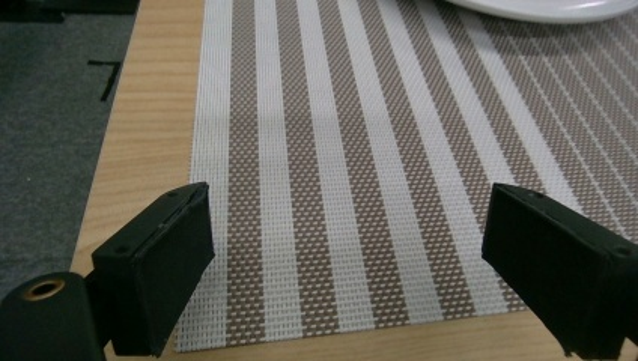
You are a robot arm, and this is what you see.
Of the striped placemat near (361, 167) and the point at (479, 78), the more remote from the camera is the point at (479, 78).
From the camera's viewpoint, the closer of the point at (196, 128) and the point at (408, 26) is the point at (196, 128).
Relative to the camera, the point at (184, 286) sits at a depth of 75 mm.
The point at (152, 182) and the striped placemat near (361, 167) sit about 80 mm from each other.
